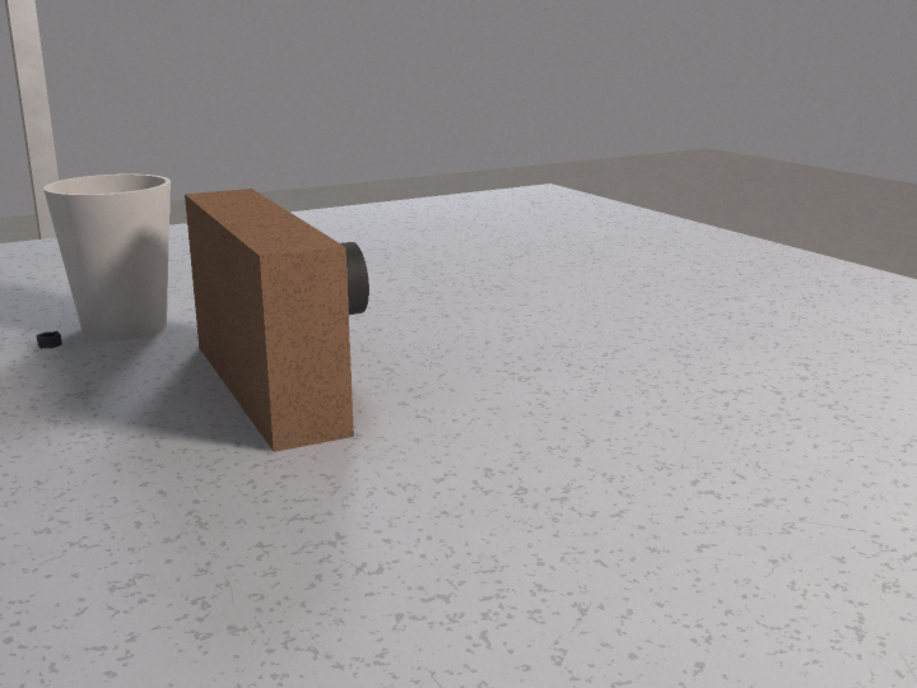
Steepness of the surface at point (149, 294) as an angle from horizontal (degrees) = 83
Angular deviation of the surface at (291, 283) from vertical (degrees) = 0
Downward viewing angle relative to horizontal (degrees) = 19
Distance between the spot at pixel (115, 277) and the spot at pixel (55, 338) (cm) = 5
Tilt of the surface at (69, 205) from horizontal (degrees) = 83
